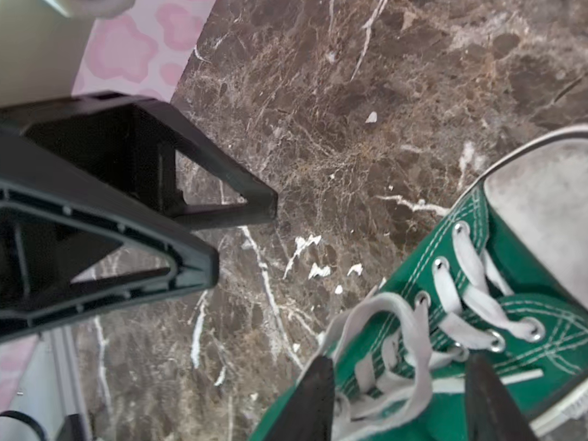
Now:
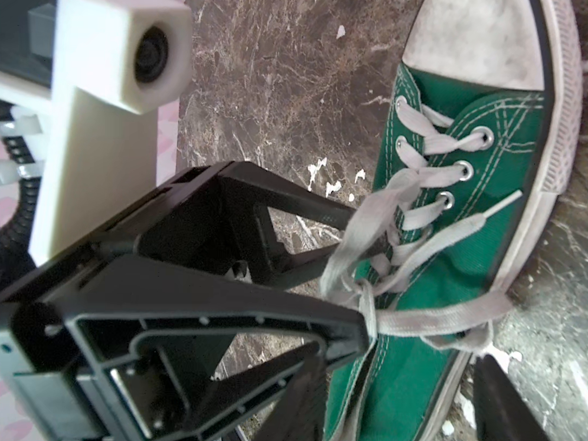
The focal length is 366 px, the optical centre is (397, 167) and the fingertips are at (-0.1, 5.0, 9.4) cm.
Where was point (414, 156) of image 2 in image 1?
[451, 296]
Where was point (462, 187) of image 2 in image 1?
[484, 354]
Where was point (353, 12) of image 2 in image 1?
[391, 105]
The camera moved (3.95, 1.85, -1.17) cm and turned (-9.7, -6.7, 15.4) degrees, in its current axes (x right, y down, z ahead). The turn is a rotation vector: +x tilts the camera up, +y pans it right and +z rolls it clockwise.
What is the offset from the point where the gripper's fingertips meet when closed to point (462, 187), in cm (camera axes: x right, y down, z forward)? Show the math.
Same point in image 1: (484, 354)
Lens distortion: small
Corrected for the turn = (484, 354) rotated by (9.7, 6.7, -15.4) degrees = (561, 254)
Shift in x = 561 - 462 = 99 px
Pixels from centre = 561 - 397 = 164 px
Depth = (focal length * move right - pixels from centre * move ahead) / shift = (366 * 3.95 - 164 * (-1.17)) / 99 = (1445.7 - (-191.88)) / 99 = 1637.58 / 99 = 16.5 cm
Right of the camera = (x - centre x) * depth / focal length = (462 - 397) * 16.5 / 366 = 2.9 cm
Down from the camera = (y - centre y) * depth / focal length = (187 - 167) * 16.5 / 366 = 0.9 cm
Offset = (right, down, depth) - fingertips = (2.9, 0.9, 16.5) - (-0.1, 5.0, 9.4) = (3.0, -4.1, 7.1) cm
Is that point where the fingertips would close? no
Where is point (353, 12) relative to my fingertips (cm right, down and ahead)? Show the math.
Same point in image 1: (391, 105)
Lens distortion: small
Corrected for the turn = (391, 105) rotated by (9.7, 6.7, -15.4) degrees = (409, 37)
Shift in x = 409 - 353 = 56 px
Pixels from centre = 409 - 397 = 12 px
Depth = (focal length * move right - pixels from centre * move ahead) / shift = (366 * 3.95 - 12 * (-1.17)) / 56 = (1445.7 - (-14.04)) / 56 = 1459.74 / 56 = 26.1 cm
Right of the camera ~ -3.1 cm
Down from the camera ~ -10.4 cm
Offset = (right, down, depth) - fingertips = (-3.1, -10.4, 26.1) - (-0.1, 5.0, 9.4) = (-3.0, -15.4, 16.7) cm
Is that point where the fingertips would close? no
